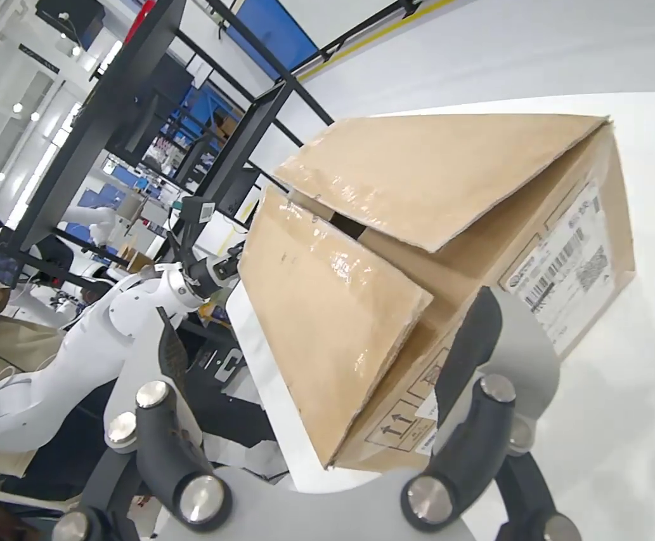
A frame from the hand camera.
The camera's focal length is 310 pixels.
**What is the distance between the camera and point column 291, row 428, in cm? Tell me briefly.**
The depth of point column 291, row 428 is 42.9 cm.

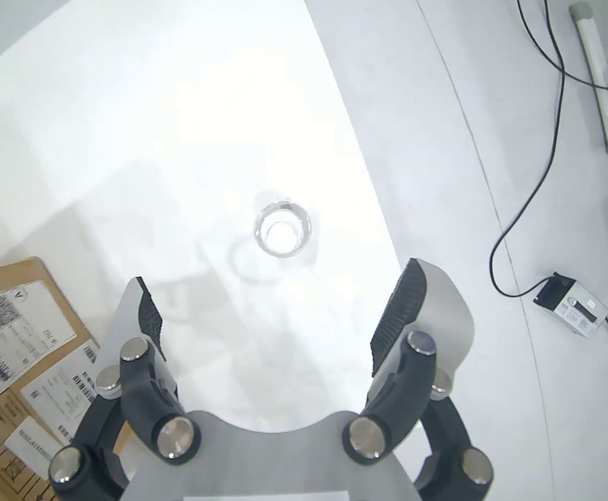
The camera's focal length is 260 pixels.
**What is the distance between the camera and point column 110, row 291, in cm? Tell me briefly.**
The depth of point column 110, row 291 is 27.1 cm.

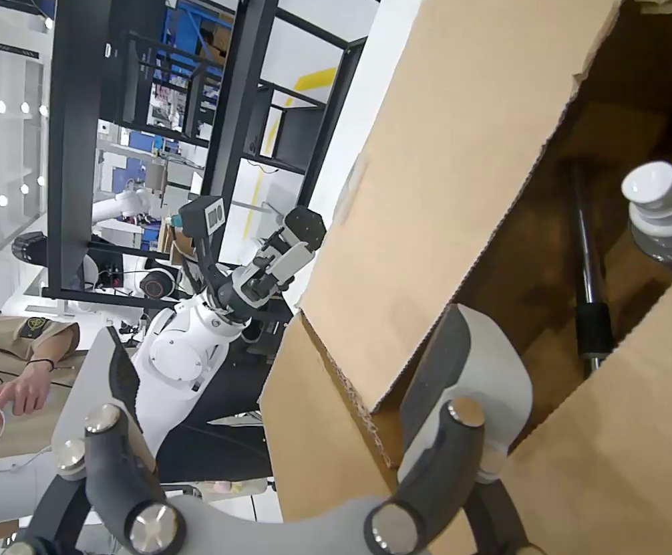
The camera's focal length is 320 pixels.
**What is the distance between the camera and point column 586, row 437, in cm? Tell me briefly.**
The depth of point column 586, row 437 is 10.2 cm.

